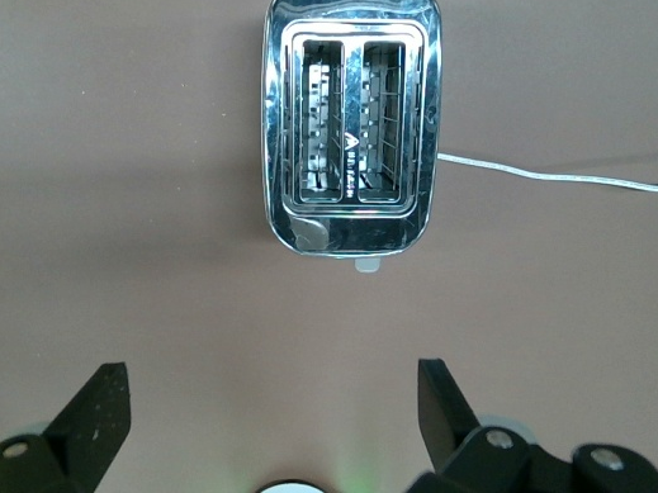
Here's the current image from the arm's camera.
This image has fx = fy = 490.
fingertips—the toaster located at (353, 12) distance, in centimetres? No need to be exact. 32
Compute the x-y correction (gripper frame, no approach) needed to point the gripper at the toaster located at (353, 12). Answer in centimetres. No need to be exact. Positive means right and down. (5, -18)
